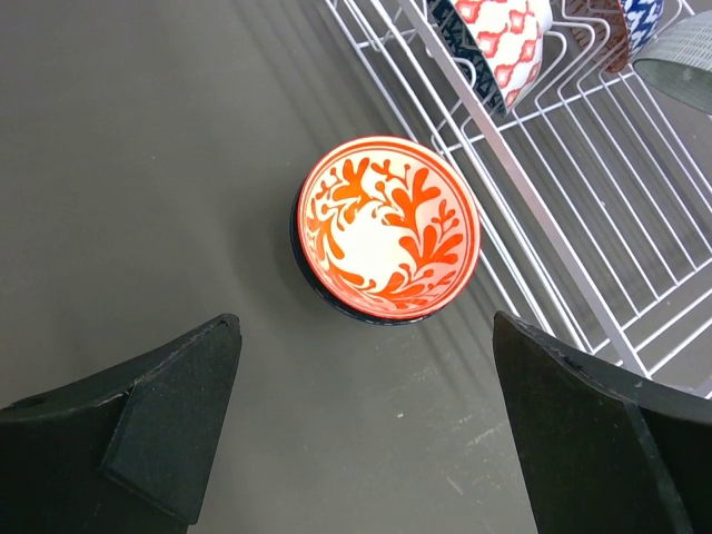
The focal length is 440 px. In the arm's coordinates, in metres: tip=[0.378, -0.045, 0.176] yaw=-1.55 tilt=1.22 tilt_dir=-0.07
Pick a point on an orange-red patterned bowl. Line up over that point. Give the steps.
Orange-red patterned bowl: pixel (389, 219)
Spot straight below the gripper: (311, 372)
Gap right in the image ≈ 0.048 m
Gap up in the image ≈ 0.104 m
Image right, in the arm's axes = (cos(yaw), sin(yaw)) = (cos(-1.55), sin(-1.55)) = (0.021, -1.000)
Image up, in the arm's axes = (-sin(yaw), cos(yaw)) = (1.000, 0.021)
Move = gap right × image right + gap up × image up = 0.048 × (0.021, -1.000) + 0.104 × (1.000, 0.021) = (0.105, -0.046) m
New position = tip + move = (0.378, -0.045) + (0.105, -0.046) = (0.483, -0.091) m
Distance to move = √(0.105² + (-0.046)²) = 0.115 m
Lined up before the move (within 0.02 m)? 0.115 ≥ 0.02, so no
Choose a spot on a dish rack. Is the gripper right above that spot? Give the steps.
Dish rack: pixel (592, 186)
Spot straight below the gripper: (311, 372)
Gap right in the image ≈ 0.254 m
Gap up in the image ≈ 0.174 m
Image right, in the arm's axes = (cos(yaw), sin(yaw)) = (cos(-1.55), sin(-1.55)) = (0.021, -1.000)
Image up, in the arm's axes = (-sin(yaw), cos(yaw)) = (1.000, 0.021)
Move = gap right × image right + gap up × image up = 0.254 × (0.021, -1.000) + 0.174 × (1.000, 0.021) = (0.179, -0.250) m
New position = tip + move = (0.378, -0.045) + (0.179, -0.250) = (0.557, -0.295) m
Distance to move = √(0.179² + (-0.250)²) = 0.307 m
Lined up (within 0.02 m)? 0.307 ≥ 0.02, so no
